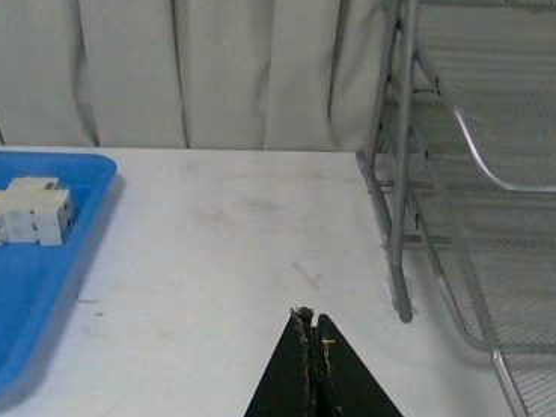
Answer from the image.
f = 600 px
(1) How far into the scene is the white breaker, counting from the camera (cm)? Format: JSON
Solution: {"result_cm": 53.2}
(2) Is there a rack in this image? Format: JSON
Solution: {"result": true}
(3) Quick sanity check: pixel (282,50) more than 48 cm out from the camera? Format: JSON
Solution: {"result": true}
